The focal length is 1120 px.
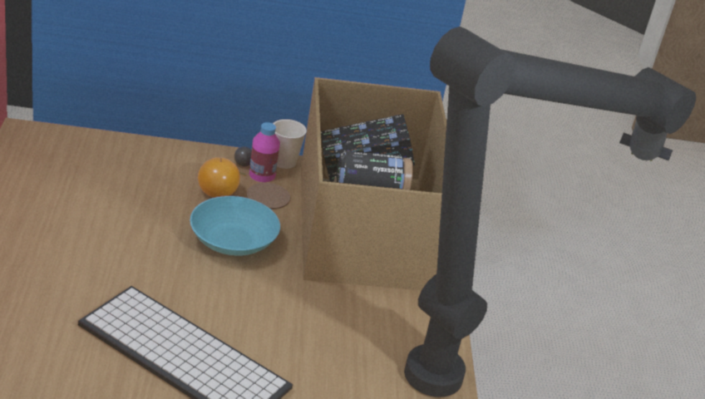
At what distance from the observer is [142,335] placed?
6.143 ft

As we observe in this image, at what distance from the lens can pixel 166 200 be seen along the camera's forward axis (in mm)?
2221

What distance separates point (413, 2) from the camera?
2.58m

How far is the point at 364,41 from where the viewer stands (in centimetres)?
263.9

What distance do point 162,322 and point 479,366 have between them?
49.55 inches

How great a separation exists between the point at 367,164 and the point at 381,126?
17.5cm

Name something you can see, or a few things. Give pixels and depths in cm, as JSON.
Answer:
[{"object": "jar", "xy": [374, 170], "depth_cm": 206.3}, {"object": "bottle", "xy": [264, 154], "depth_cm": 228.6}]

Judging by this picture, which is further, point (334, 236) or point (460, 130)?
point (334, 236)

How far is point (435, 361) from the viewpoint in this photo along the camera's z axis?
1864 mm

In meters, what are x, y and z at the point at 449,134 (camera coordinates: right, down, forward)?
(0.135, -0.091, 1.567)

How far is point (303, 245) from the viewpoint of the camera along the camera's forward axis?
2141 millimetres

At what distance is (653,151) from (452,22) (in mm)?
803

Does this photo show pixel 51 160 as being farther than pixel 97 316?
Yes

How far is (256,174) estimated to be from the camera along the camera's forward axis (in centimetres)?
231.9

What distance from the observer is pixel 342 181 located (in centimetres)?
206.3

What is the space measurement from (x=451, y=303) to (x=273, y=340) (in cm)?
34.0

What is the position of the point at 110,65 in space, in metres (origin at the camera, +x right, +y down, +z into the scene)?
(-0.578, -0.320, 2.674)

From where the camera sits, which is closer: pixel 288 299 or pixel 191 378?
pixel 191 378
